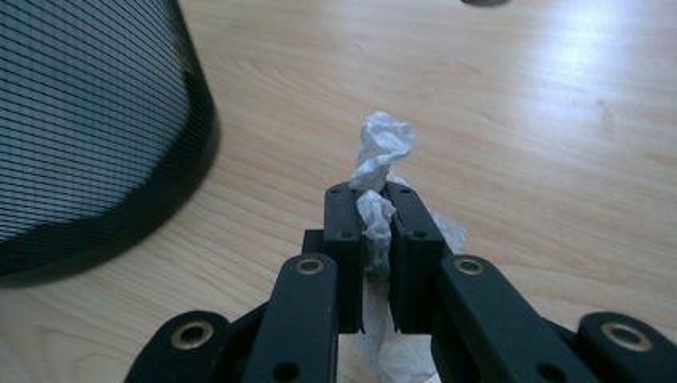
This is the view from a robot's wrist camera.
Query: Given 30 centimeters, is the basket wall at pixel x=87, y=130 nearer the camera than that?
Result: Yes.
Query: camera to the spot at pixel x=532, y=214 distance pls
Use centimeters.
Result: 17.9 centimeters.
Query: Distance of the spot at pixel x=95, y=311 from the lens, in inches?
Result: 6.7 inches.
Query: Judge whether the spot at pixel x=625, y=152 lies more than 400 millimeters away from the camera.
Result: No.
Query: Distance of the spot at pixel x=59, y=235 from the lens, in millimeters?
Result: 180 millimeters.
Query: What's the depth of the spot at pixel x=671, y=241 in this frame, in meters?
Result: 0.162 meters.
